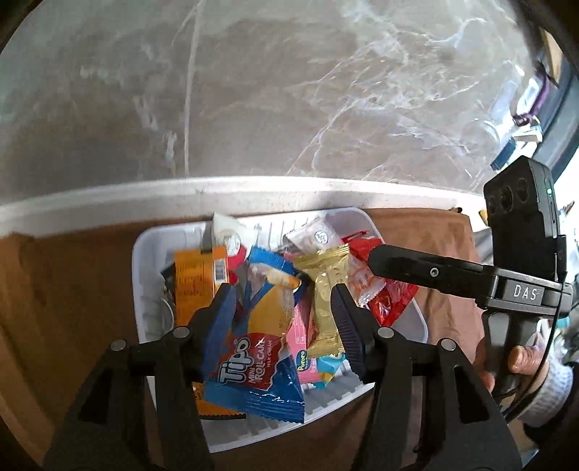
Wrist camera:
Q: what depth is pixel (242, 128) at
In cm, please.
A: About 15.0 cm.
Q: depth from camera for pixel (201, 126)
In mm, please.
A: About 137 mm.
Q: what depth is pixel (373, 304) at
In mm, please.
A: About 201 mm.
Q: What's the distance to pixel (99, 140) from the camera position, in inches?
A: About 4.3 in.
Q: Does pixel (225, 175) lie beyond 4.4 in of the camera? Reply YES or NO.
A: YES.
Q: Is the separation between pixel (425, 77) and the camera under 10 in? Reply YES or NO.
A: YES.
